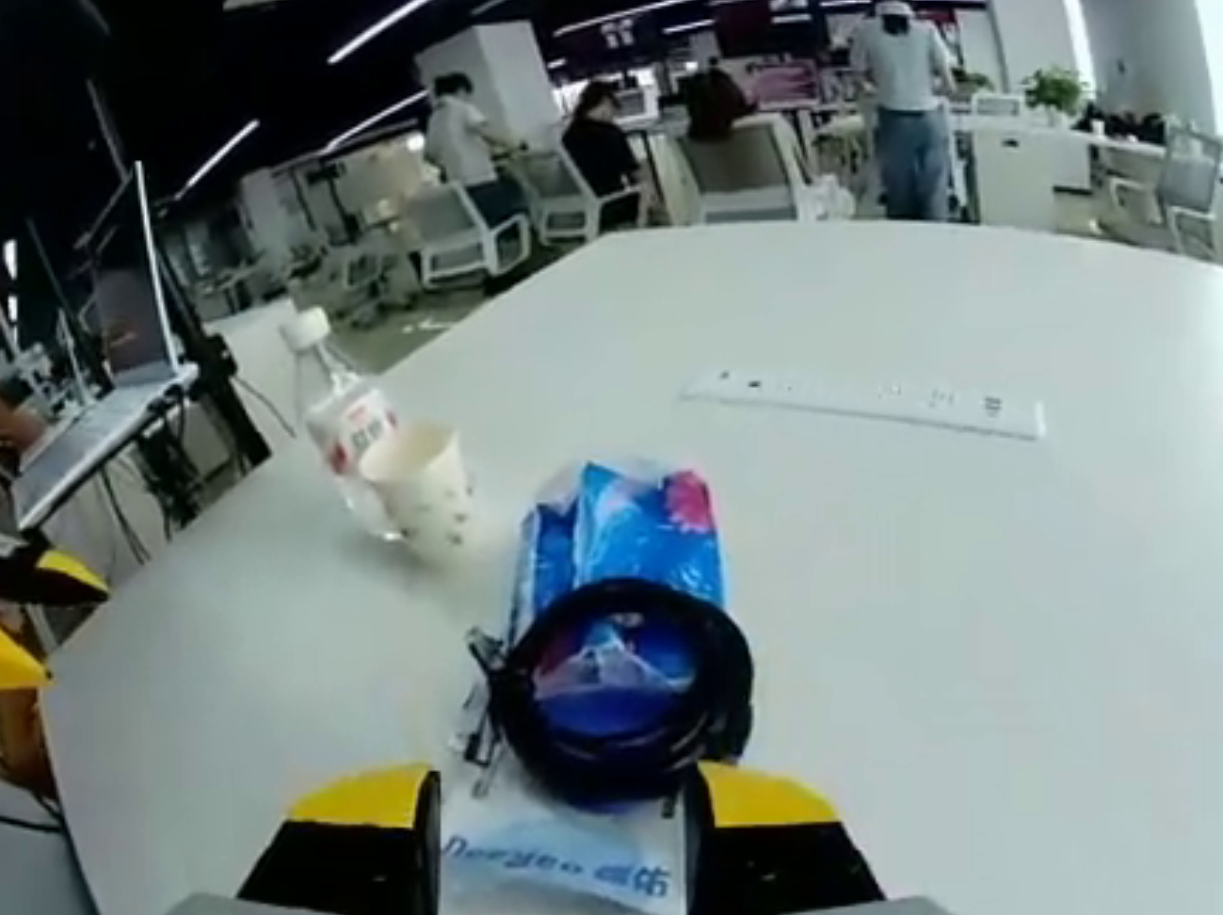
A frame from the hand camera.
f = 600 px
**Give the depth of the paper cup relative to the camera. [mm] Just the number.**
338

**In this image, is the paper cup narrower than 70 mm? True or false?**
True.

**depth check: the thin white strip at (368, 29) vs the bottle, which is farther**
thin white strip

